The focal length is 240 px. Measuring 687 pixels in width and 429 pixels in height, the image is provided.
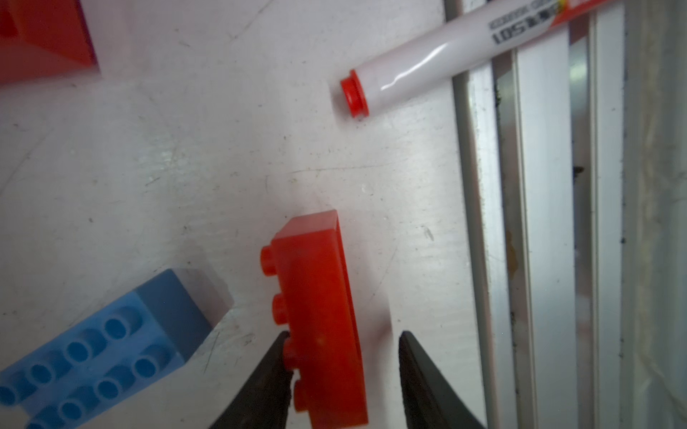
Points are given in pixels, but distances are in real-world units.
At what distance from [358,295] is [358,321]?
0.45 inches

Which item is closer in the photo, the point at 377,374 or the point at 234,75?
the point at 234,75

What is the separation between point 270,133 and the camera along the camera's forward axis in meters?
0.094

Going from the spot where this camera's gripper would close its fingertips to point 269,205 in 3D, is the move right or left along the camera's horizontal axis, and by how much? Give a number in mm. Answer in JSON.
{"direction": "left", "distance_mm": 30}

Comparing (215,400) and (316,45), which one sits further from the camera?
(215,400)

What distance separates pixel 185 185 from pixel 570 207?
15.8 cm

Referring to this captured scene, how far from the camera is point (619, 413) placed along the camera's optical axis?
117 mm

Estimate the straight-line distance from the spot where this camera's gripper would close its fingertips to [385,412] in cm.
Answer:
4.9

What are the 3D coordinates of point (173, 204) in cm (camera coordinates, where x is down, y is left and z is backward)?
(-0.2, 7.0, -9.7)

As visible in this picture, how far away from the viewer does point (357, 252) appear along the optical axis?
102 millimetres

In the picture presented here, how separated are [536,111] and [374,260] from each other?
0.275 ft

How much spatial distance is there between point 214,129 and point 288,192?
0.036 m

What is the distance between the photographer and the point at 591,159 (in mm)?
98

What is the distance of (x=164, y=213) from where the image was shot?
97 millimetres

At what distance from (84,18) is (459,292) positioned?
0.175m

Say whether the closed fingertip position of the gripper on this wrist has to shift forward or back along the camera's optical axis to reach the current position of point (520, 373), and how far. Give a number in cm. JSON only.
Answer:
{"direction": "forward", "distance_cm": 1.9}

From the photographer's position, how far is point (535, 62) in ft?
0.297

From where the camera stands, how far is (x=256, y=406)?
2.39 inches

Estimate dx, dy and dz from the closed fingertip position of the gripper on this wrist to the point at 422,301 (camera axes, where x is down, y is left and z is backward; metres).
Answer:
(-0.013, -0.035, -0.012)

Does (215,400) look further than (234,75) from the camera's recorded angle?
Yes

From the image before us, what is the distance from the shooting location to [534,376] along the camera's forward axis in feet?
0.370

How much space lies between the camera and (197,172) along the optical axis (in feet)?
0.312

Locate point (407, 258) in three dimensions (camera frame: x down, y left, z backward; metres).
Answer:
(0.019, -0.026, -0.103)

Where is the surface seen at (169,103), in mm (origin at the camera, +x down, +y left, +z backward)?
(-38, 67, -91)

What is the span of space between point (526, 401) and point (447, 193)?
4.12 inches
